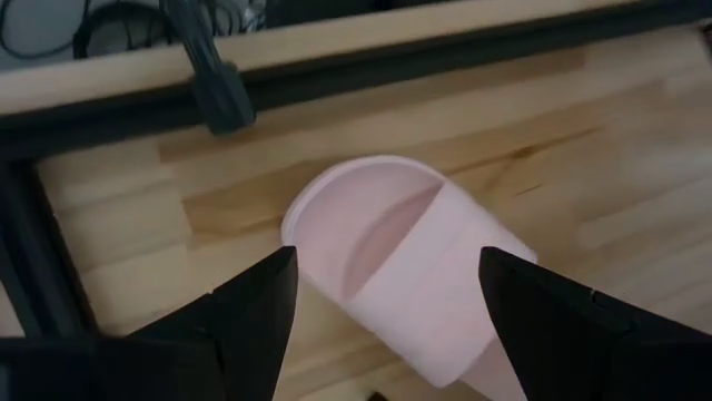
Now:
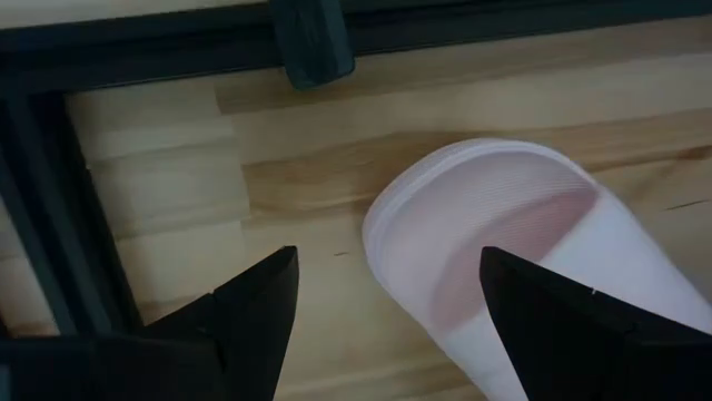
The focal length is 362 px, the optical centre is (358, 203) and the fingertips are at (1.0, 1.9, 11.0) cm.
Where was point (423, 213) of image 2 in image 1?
[326, 219]
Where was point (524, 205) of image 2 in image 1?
[400, 203]
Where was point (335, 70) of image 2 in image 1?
[241, 121]
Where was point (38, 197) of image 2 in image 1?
[14, 241]
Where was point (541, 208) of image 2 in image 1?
[413, 204]
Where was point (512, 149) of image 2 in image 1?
[380, 162]
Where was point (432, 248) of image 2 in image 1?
[338, 245]
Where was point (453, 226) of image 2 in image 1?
[351, 226]
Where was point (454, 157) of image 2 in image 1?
[338, 173]
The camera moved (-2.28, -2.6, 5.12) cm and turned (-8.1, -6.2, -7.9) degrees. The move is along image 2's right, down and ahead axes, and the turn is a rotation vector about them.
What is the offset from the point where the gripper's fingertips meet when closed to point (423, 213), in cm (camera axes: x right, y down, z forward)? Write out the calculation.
Same point in image 1: (326, 219)
Lens distortion: small
With the camera's turn undone = (326, 219) rotated by (8.1, 6.2, 7.9) degrees = (367, 166)
Shift in x = 367 - 423 = -56 px
Pixels from centre = 367 - 358 = 9 px
Depth = (focal length * move right - pixels from centre * move ahead) / shift = (362 * (-2.28) - 9 * 5.12) / (-56) = (-825.36 - 46.08) / (-56) = -871.44 / (-56) = 15.6 cm
Right of the camera = (x - centre x) * depth / focal length = (423 - 358) * 15.6 / 362 = 2.8 cm
Down from the camera = (y - centre y) * depth / focal length = (213 - 203) * 15.6 / 362 = 0.4 cm
From the fingertips = (right, down, depth) - fingertips = (2.8, 0.4, 15.6) - (1.0, 1.9, 11.0) = (1.8, -1.5, 4.6) cm
Between the fingers? no
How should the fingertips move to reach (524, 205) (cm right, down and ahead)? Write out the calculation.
Same point in image 1: (400, 203)
Lens distortion: small
With the camera's turn undone = (400, 203) rotated by (8.1, 6.2, 7.9) degrees = (444, 160)
Shift in x = 444 - 524 = -80 px
Pixels from centre = 444 - 358 = 86 px
Depth = (focal length * move right - pixels from centre * move ahead) / shift = (362 * (-2.28) - 86 * 5.12) / (-80) = (-825.36 - 440.32) / (-80) = -1265.68 / (-80) = 15.8 cm
Right of the camera = (x - centre x) * depth / focal length = (524 - 358) * 15.8 / 362 = 7.2 cm
Down from the camera = (y - centre y) * depth / focal length = (205 - 203) * 15.8 / 362 = 0.1 cm
From the fingertips = (right, down, depth) - fingertips = (7.2, 0.1, 15.8) - (1.0, 1.9, 11.0) = (6.2, -1.8, 4.8) cm
Between the fingers? no
